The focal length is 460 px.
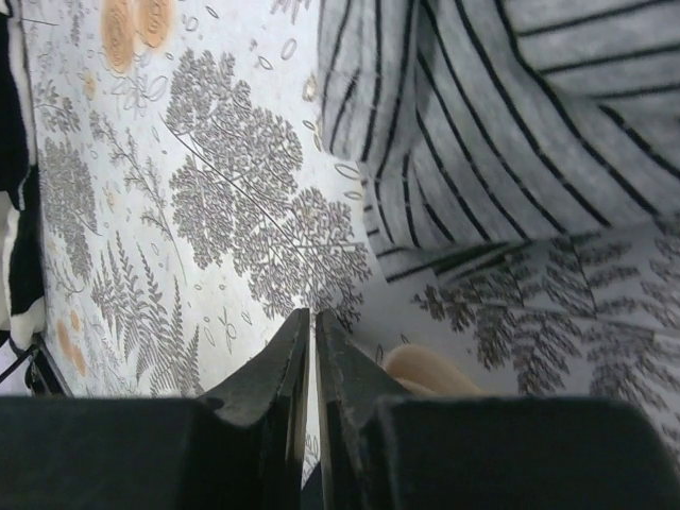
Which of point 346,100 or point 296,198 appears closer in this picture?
point 346,100

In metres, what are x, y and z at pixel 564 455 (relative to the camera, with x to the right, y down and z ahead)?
(0.016, 0.014, 0.033)

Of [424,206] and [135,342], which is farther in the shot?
[135,342]

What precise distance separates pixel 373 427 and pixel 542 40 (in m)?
0.065

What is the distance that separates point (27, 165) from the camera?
14.14 inches

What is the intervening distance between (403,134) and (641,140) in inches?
1.52

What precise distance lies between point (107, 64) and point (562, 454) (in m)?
0.272

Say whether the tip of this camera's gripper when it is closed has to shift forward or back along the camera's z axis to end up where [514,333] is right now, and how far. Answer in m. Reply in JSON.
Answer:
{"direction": "back", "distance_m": 0.041}

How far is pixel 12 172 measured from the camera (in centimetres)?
36.5

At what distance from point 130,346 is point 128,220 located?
0.086 meters

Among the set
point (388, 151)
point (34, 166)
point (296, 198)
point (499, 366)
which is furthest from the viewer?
point (34, 166)

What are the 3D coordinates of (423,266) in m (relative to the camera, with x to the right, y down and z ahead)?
(0.019, 0.003, 0.106)

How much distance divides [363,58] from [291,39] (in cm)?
7.1

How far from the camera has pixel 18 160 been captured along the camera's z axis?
0.362 m

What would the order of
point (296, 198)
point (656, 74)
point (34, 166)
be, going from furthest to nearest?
point (34, 166), point (296, 198), point (656, 74)

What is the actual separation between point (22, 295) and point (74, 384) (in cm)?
9.5

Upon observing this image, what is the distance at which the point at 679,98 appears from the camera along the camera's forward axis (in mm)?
66

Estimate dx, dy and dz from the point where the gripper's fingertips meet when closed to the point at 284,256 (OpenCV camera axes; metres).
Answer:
(-0.011, -0.019, 0.013)

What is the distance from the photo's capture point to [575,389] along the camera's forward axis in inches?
3.98

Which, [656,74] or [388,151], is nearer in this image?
[656,74]

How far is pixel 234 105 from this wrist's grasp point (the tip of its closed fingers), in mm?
82

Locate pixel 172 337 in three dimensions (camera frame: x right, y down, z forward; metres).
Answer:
(-0.089, 0.044, 0.239)

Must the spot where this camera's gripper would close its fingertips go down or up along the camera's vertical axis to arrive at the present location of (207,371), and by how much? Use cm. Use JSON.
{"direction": "down", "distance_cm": 3.6}

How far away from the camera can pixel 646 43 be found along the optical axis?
0.212 feet

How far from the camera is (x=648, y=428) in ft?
0.114

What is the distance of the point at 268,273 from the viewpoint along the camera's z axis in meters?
0.171

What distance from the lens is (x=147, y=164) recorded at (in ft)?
0.737
